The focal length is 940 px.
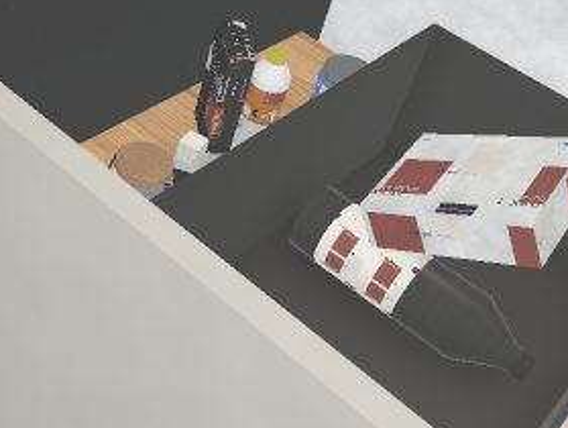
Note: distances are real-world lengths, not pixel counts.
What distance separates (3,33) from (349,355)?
1.87 metres

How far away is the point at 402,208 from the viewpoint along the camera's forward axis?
3.519ft

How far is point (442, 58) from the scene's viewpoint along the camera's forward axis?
129.1cm

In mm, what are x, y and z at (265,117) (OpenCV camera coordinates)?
(-26, -139, 1356)

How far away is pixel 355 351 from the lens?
1119mm

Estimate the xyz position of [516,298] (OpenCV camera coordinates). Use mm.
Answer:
(294, 107, 1260)

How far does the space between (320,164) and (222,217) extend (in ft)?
0.71

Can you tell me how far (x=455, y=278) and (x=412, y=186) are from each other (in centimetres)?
11.8

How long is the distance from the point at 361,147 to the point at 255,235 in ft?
0.77

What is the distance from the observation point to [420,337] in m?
1.13

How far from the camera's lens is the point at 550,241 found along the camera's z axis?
3.361 ft

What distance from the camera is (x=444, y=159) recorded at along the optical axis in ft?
3.73

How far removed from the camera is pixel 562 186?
1.04 m

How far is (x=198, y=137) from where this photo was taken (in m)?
1.28

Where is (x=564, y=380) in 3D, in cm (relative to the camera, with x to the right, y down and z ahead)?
(33.0, 19.6, 117.8)

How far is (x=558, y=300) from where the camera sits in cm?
127.9
